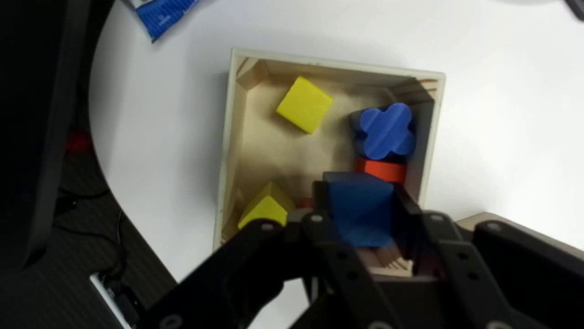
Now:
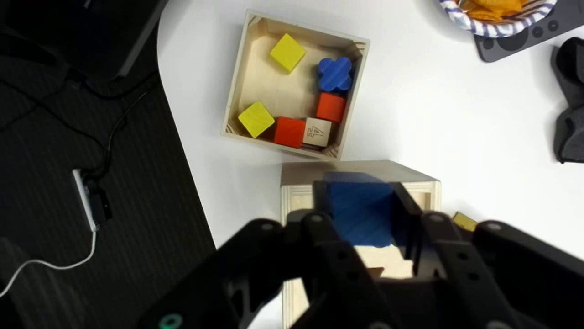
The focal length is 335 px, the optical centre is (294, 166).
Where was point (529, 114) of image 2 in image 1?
out of view
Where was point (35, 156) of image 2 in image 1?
[48, 273]
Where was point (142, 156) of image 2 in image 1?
hidden
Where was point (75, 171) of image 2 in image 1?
[92, 276]
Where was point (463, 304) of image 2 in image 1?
on the gripper
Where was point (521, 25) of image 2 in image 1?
out of view
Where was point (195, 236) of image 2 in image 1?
hidden
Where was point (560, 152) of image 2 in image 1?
out of view
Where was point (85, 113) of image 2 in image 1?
[84, 211]
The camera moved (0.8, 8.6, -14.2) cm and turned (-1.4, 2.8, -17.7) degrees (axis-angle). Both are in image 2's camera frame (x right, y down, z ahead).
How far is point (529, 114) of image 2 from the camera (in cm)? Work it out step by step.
Match in image 1: out of view, so can't triangulate
Depth ≈ 42.4 cm
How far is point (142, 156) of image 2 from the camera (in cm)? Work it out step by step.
Match in image 1: hidden, so can't triangulate
Depth ≈ 115.9 cm
